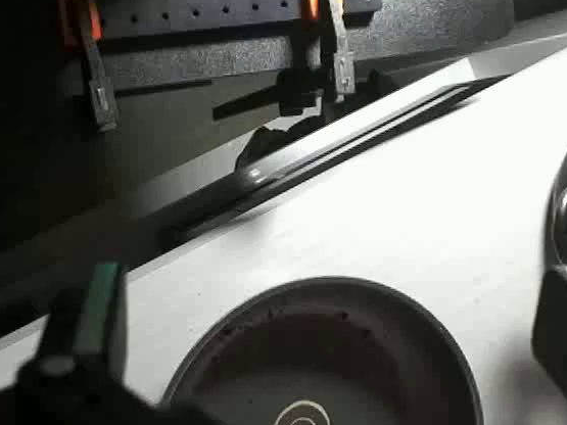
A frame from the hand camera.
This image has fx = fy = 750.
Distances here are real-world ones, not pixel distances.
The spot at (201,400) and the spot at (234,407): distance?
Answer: 31 millimetres
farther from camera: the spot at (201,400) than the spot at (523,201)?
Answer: no
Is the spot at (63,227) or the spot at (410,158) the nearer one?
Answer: the spot at (410,158)
